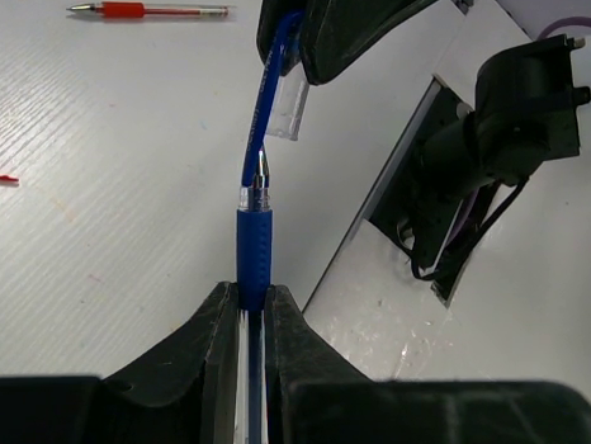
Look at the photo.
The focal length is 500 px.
Between the spot at pixel (x=454, y=225) and the spot at pixel (x=169, y=112), the one more in the foreground is the spot at pixel (x=169, y=112).
The spot at pixel (x=568, y=429) has a depth from the camera of 3.3 cm.
The spot at pixel (x=160, y=246) is at a depth of 32.4 cm.
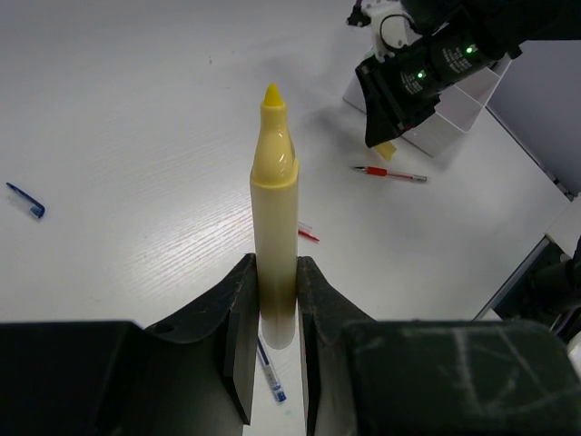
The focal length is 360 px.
The spot at pixel (x=483, y=119) has a depth from the camera of 66.8 cm.
The spot at pixel (x=45, y=104) is at a depth of 40.1 cm.
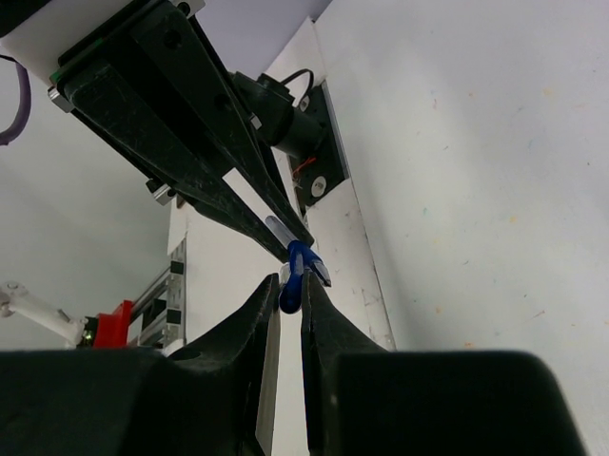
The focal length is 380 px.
The spot at pixel (x=227, y=277) has a depth from the camera of 65.8 cm.
The spot at pixel (x=234, y=130) is at a depth of 17.8 cm.
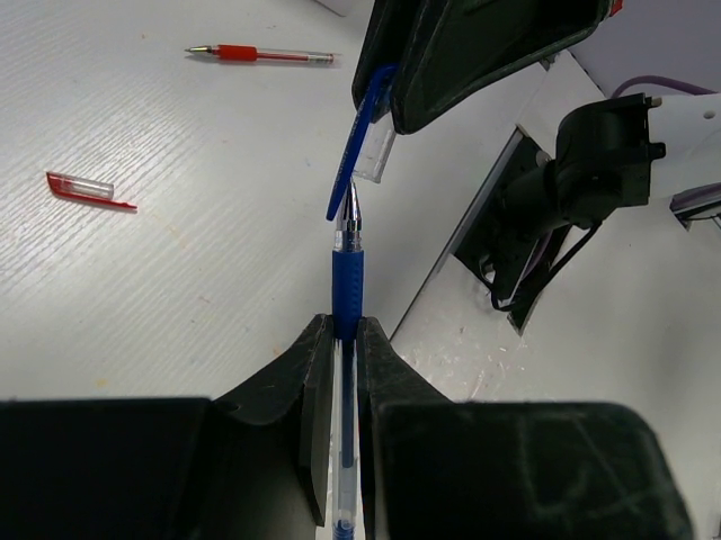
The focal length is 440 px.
The spot at pixel (x=10, y=163) has a depth from the camera of 25.6 cm.
The spot at pixel (x=510, y=397) is at a depth of 41.0 cm.
